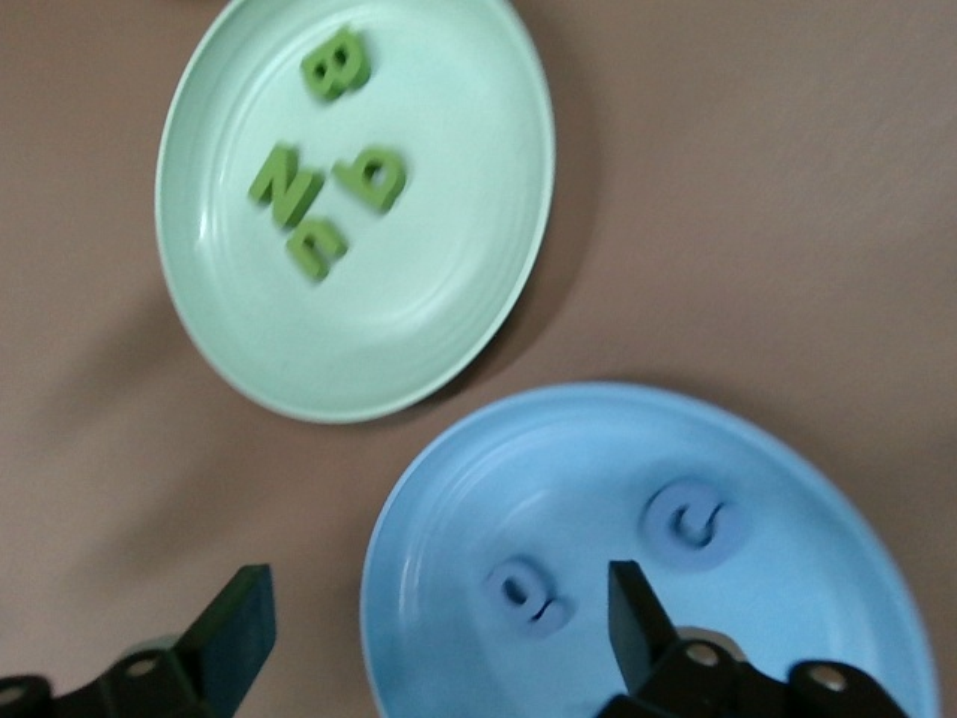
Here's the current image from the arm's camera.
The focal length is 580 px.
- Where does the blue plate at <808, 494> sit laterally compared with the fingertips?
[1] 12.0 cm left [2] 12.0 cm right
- 2
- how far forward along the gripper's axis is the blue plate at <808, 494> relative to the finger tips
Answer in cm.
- 2.9 cm.
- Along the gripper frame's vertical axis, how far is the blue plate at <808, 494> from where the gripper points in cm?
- 1.2 cm up.
